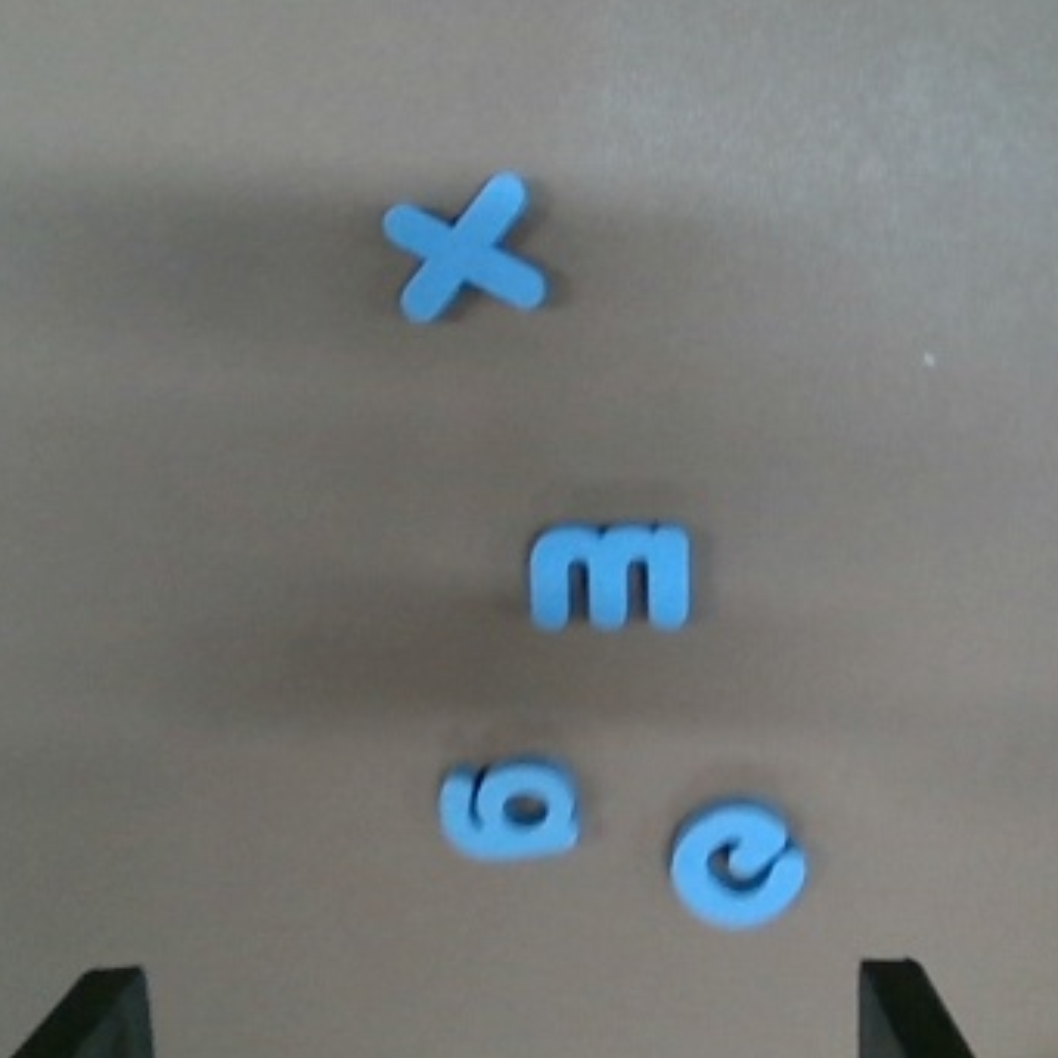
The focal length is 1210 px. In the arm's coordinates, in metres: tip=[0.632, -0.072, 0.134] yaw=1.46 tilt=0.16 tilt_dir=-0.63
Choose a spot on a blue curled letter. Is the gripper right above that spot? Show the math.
Blue curled letter: pixel (513, 811)
Going straight down, the gripper lands at: (581, 649)
Error right in the image: about -0.017 m
Error up in the image: about -0.042 m
Image right, in the arm's axes = (cos(yaw), sin(yaw)) = (cos(1.46), sin(1.46)) = (0.111, 0.994)
Image up, in the arm's axes = (-sin(yaw), cos(yaw)) = (-0.994, 0.111)
Move = error right * image right + error up * image up = -0.017 * (0.111, 0.994) + (-0.042) * (-0.994, 0.111) = (0.040, -0.022) m
Target = tip + move = (0.632, -0.072) + (0.040, -0.022) = (0.672, -0.094) m
Length of the move = sqrt(0.040^2 + (-0.022)^2) = 0.046 m
Lined up (within 0.02 m)? 0.046 >= 0.02, so no
